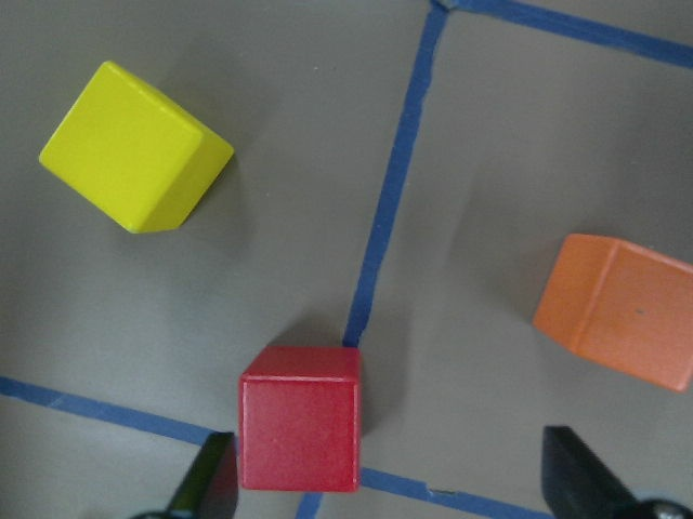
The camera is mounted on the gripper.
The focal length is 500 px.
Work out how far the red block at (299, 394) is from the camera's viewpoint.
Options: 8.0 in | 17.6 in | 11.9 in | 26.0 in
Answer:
8.0 in
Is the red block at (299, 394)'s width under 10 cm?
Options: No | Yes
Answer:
Yes
